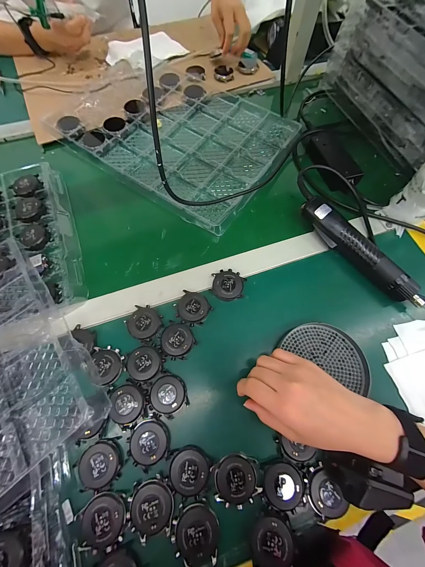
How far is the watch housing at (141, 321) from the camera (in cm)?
32.3
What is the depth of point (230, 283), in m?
0.341
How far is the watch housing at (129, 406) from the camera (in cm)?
28.5
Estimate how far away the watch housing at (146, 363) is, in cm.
30.3
